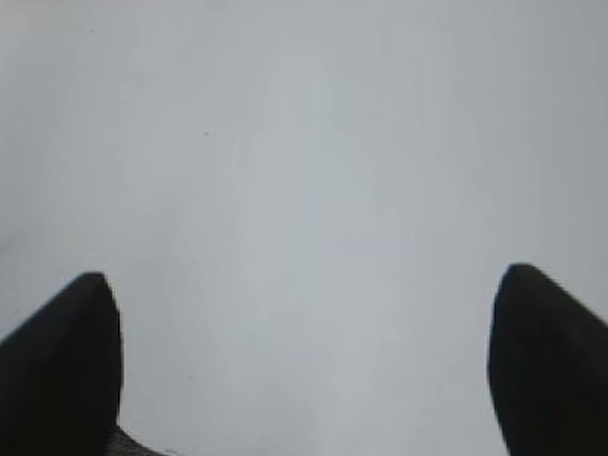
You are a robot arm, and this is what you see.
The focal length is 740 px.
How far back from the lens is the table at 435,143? Approximately 34.8 cm.
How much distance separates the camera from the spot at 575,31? Approximately 37.4 cm.
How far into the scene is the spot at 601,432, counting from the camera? Approximately 8.4 cm.
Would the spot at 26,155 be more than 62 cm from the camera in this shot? No.
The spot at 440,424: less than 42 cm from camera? Yes.
